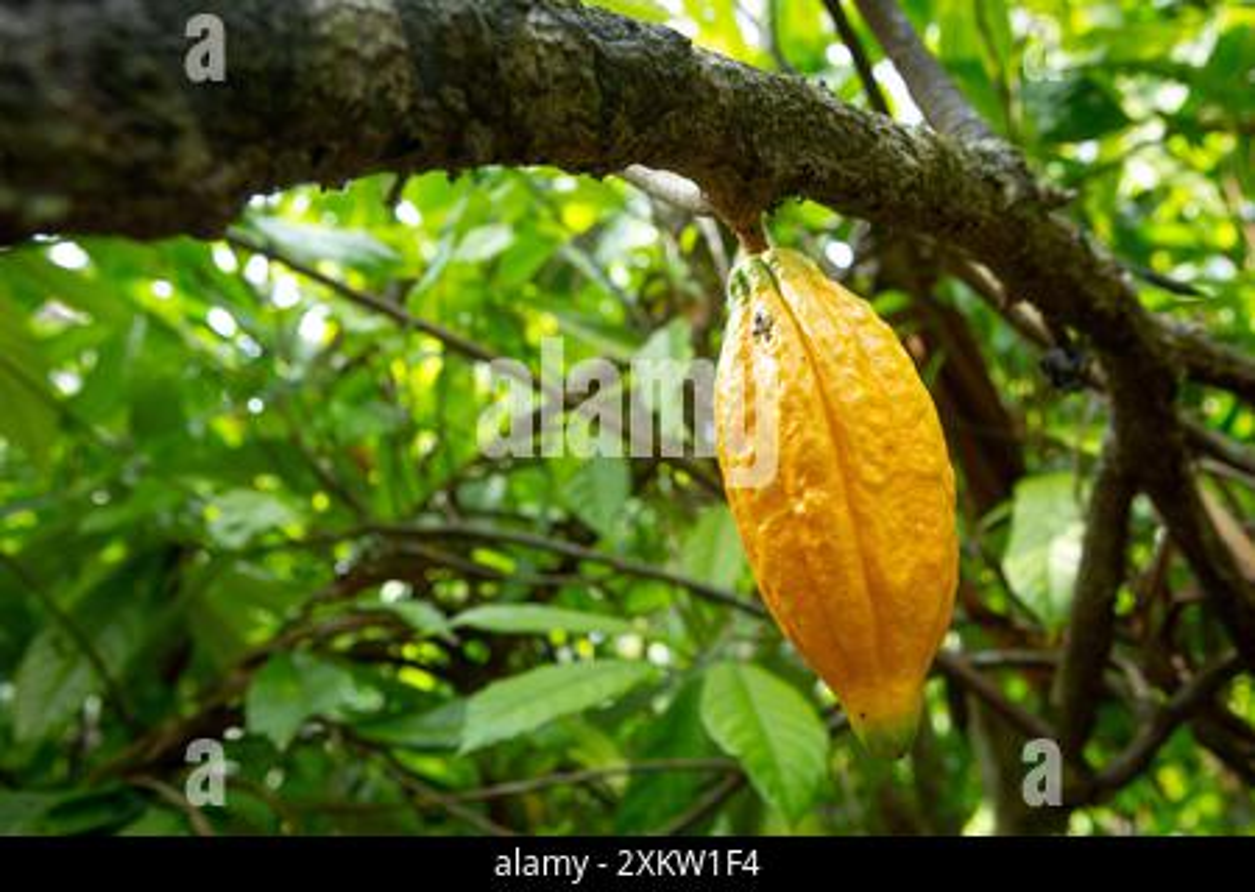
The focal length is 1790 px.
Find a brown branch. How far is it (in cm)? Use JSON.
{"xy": [567, 553], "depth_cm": 121.1}
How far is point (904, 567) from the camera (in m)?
0.731
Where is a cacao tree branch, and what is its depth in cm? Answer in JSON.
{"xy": [1094, 600], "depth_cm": 106.7}
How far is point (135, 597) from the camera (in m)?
1.362
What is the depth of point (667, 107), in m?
0.702
